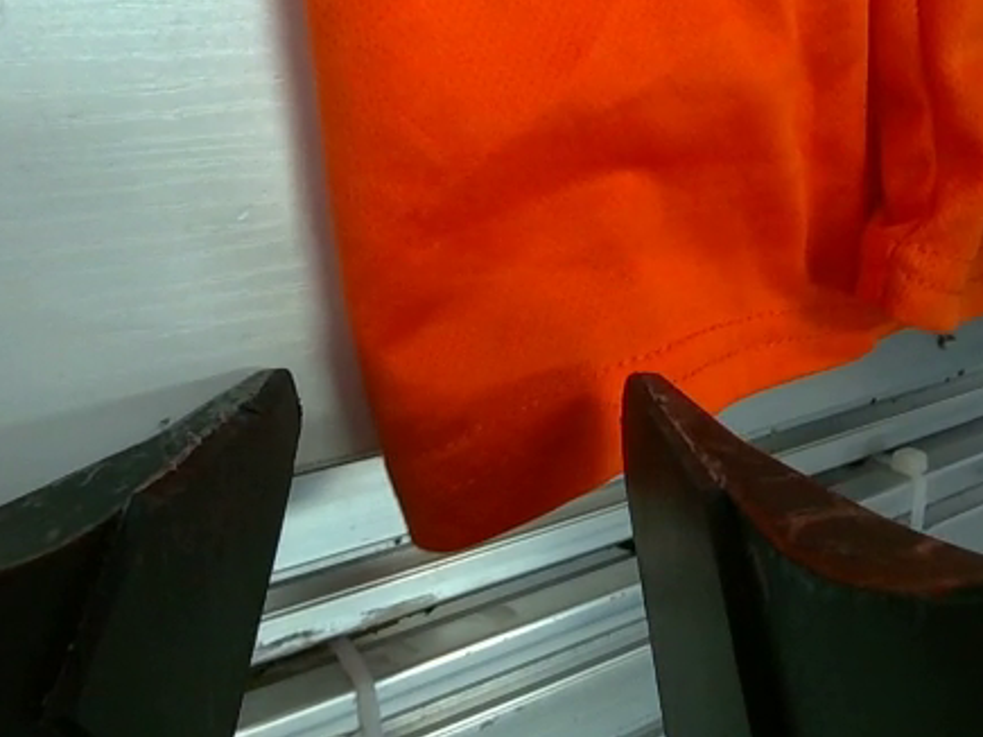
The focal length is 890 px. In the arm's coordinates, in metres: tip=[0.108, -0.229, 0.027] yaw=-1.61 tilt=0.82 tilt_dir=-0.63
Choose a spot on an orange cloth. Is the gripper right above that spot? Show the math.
Orange cloth: at (699, 30)
Going straight down, the gripper lands at: (435, 378)
Gap right in the picture ≈ 0.055 m
Gap up in the picture ≈ 0.059 m
Picture right, in the arm's axes = (cos(yaw), sin(yaw)) = (cos(-1.61), sin(-1.61)) = (-0.039, -0.999)
Picture up, in the arm's axes = (-sin(yaw), cos(yaw)) = (0.999, -0.039)
Move = gap right × picture right + gap up × picture up = 0.055 × (-0.039, -0.999) + 0.059 × (0.999, -0.039) = (0.057, -0.057) m
Target = tip + move = (0.108, -0.229) + (0.057, -0.057) = (0.165, -0.286) m
Length of the move = √(0.057² + (-0.057)²) = 0.081 m
Lined up (within 0.02 m)? 0.081 ≥ 0.02, so no
